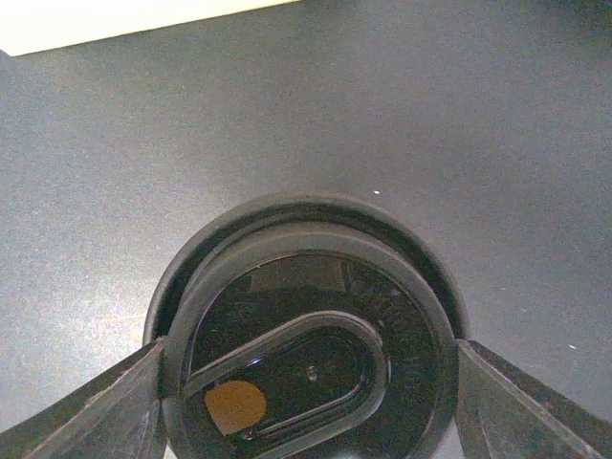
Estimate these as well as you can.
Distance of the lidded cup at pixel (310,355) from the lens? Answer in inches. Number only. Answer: 3.6
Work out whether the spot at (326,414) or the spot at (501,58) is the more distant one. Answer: spot at (501,58)
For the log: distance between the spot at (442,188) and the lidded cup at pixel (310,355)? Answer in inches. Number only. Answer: 7.0
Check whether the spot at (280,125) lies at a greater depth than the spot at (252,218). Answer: yes
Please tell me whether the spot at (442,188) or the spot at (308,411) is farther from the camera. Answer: spot at (442,188)
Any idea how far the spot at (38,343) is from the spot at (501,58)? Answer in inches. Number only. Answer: 13.2
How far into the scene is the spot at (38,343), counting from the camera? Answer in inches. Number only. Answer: 8.6
